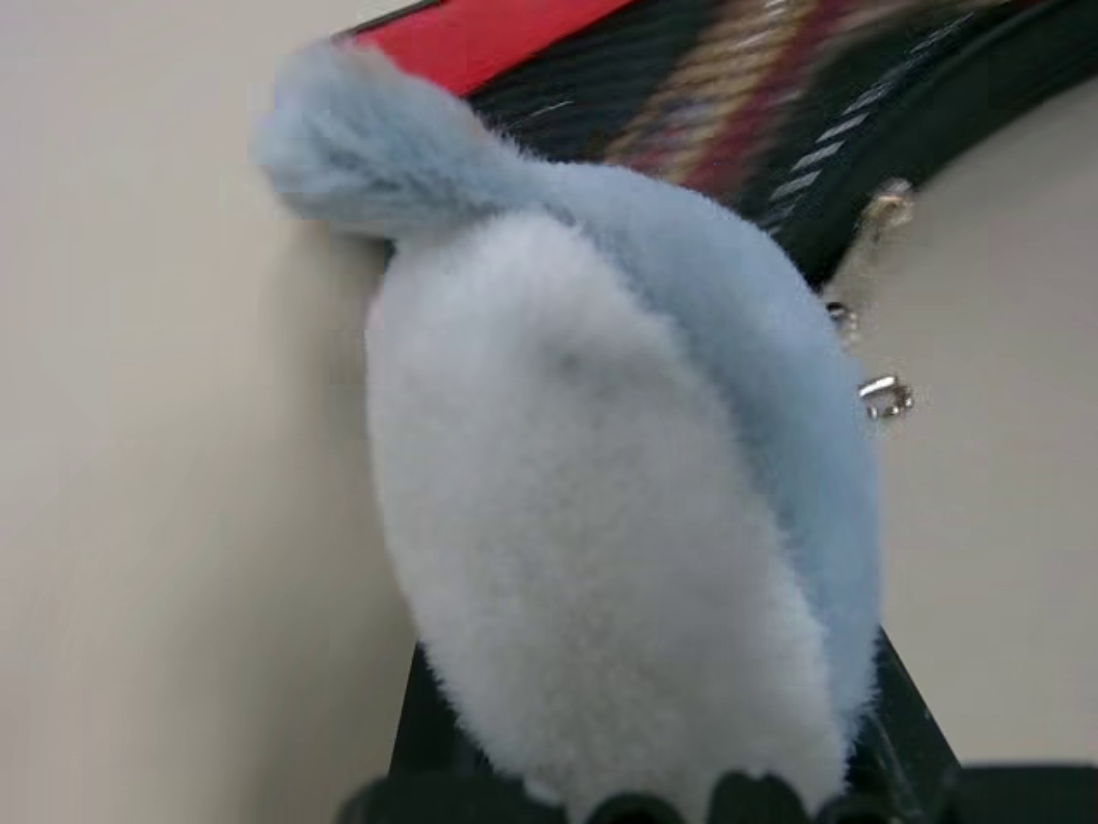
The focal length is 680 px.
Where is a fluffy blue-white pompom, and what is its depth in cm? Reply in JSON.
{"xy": [601, 515], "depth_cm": 6.9}
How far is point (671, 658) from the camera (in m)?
0.069
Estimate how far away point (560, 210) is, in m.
0.069
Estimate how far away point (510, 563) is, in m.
0.071
